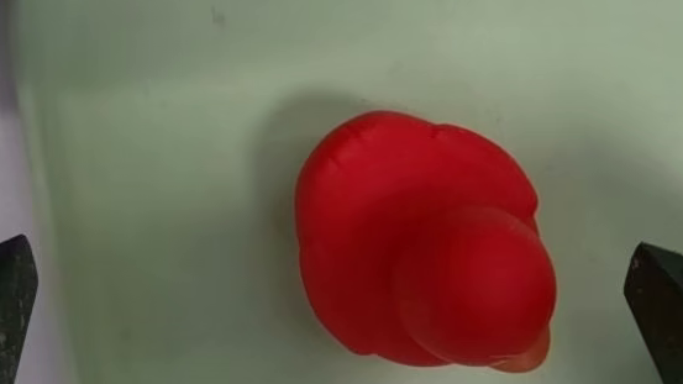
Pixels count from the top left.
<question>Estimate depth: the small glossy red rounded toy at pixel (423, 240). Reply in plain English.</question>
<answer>Around 0.136 meters.</answer>
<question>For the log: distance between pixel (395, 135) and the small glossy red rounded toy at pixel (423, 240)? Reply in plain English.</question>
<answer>Around 0.022 meters.</answer>
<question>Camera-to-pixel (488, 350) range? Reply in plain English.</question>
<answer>Maybe 0.129 meters.</answer>
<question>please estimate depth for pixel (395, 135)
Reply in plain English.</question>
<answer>Looks like 0.148 meters.</answer>
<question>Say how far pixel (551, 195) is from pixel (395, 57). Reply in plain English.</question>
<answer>I'd say 0.043 meters.</answer>
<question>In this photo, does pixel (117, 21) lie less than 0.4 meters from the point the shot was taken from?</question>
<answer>yes</answer>
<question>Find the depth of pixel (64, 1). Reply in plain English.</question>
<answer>It's 0.161 meters away.</answer>
